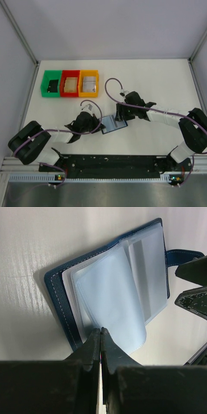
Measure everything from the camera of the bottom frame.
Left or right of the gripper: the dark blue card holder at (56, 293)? left
